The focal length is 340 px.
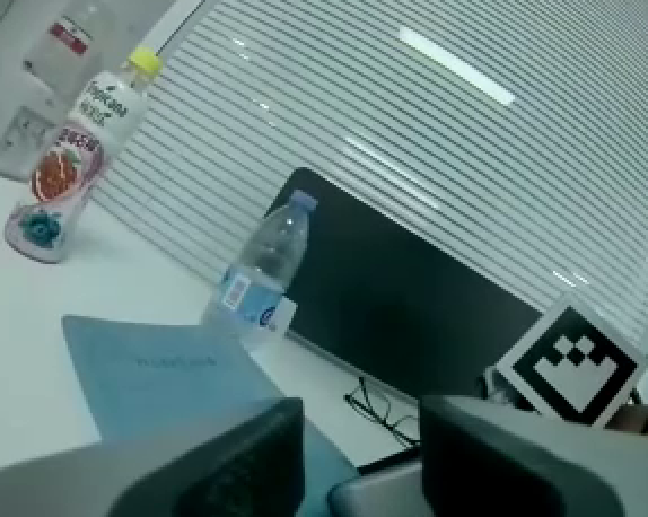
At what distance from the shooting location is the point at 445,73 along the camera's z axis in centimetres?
59.5

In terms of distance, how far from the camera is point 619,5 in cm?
58.8

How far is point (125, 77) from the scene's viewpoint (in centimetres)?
26.5

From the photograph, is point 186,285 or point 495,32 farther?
point 495,32

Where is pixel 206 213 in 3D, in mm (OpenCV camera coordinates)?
(-211, -79, 596)

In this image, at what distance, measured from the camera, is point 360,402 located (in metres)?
0.418

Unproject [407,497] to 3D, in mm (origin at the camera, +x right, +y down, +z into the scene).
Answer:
(41, 129, 159)

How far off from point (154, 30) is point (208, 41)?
0.376 feet

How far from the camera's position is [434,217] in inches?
23.35

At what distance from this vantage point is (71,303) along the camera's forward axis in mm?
253

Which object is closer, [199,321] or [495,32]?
[199,321]

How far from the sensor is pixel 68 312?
239 millimetres

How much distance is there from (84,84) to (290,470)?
2039 mm

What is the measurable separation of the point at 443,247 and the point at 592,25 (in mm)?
730

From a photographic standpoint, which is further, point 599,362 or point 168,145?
point 168,145

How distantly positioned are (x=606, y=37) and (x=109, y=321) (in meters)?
1.126

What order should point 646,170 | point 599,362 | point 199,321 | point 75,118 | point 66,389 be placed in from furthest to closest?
point 646,170 > point 199,321 > point 75,118 > point 66,389 > point 599,362

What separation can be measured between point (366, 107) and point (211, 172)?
1.028 feet

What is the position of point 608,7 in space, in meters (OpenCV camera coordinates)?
(0.760, -0.677, 0.589)

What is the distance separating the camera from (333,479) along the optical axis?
0.679ft

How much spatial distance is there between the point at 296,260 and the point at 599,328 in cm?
31.0

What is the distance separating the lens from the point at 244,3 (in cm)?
60.4

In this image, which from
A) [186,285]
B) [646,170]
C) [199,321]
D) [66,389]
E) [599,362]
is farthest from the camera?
[646,170]
